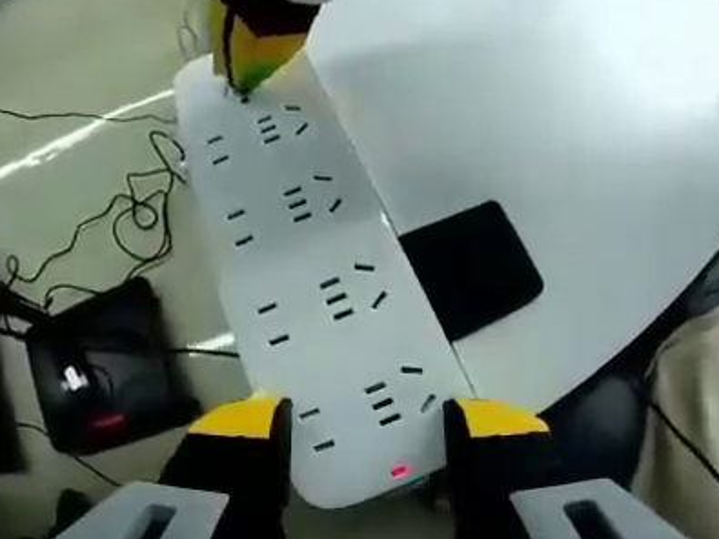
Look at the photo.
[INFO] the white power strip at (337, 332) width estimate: 7.3 centimetres
